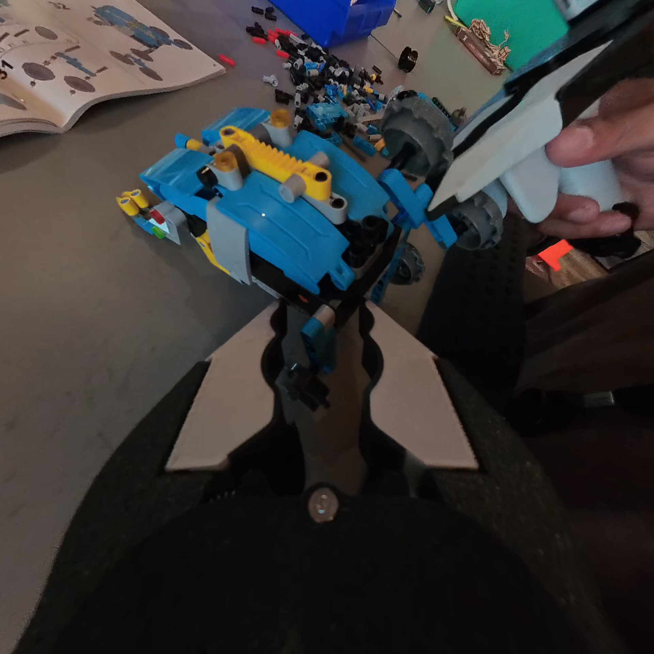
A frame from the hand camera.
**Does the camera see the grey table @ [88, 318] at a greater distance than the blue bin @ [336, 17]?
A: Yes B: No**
B

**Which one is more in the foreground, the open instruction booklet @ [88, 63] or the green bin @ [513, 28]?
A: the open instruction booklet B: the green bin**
A

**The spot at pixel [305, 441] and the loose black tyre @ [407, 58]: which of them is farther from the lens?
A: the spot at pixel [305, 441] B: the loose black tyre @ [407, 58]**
B

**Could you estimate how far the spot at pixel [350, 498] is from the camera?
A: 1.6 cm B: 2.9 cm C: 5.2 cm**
C

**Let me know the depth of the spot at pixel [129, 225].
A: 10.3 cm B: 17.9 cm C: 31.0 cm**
B

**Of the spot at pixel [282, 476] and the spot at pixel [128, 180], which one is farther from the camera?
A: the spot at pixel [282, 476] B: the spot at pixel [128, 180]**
B

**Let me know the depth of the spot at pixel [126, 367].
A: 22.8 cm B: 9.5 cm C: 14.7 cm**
C

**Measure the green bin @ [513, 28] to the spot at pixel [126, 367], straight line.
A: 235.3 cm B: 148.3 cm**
B

